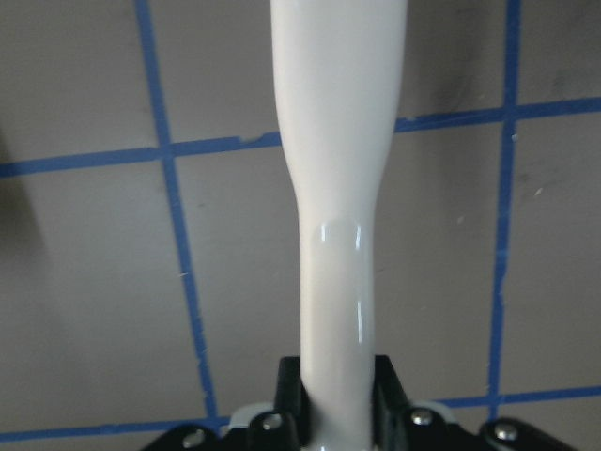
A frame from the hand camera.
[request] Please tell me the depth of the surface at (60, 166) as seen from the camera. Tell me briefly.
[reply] Roughly 31.8cm.
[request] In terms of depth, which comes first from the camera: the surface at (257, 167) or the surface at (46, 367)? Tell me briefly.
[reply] The nearer one is the surface at (257, 167).
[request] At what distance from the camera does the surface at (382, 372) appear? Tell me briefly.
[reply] I'd estimate 14.3cm.
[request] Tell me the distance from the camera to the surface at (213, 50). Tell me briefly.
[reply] About 29.2cm from the camera.
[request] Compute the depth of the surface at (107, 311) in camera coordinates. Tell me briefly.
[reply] 35.5cm from the camera.
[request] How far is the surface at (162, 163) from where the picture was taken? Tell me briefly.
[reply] Estimated at 31.6cm.
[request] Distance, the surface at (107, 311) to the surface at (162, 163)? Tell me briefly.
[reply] Around 13.4cm, point to point.
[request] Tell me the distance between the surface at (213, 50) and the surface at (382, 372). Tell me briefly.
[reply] Looks like 23.9cm.
